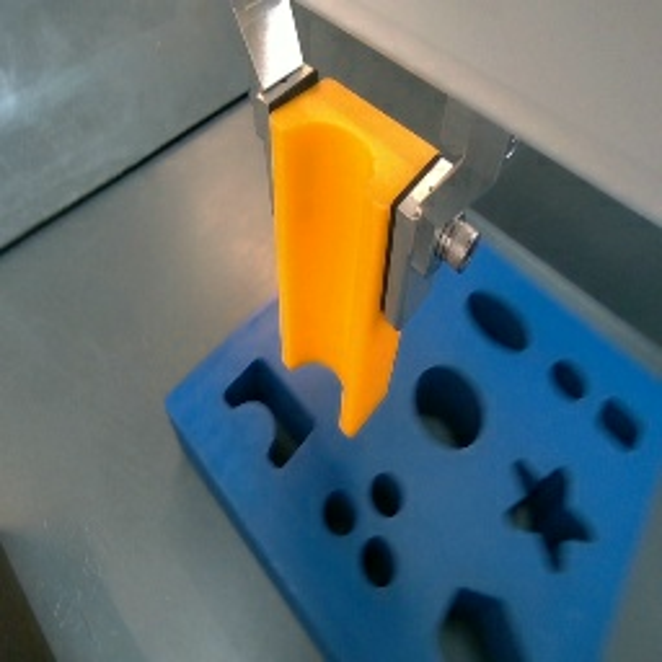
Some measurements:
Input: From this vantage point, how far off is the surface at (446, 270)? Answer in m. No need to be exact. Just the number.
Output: 0.29
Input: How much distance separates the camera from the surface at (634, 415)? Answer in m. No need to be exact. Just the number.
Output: 0.24
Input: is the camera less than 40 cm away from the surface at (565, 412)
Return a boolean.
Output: true
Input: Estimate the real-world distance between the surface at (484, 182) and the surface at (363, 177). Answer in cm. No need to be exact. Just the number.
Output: 4
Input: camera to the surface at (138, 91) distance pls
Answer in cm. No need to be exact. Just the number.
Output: 40
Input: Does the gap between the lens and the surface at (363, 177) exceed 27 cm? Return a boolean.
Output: false
